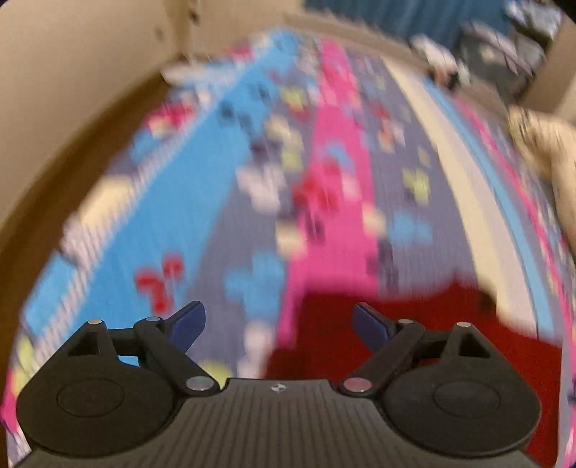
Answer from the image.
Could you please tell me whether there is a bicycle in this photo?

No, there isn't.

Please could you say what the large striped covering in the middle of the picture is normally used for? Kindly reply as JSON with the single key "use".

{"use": "covering a bed and keeping people warm"}

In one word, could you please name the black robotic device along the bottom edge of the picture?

Gripper

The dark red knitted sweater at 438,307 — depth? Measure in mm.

approximately 288 millimeters

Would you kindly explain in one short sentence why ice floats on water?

Ice floats because it is less dense than liquid water.

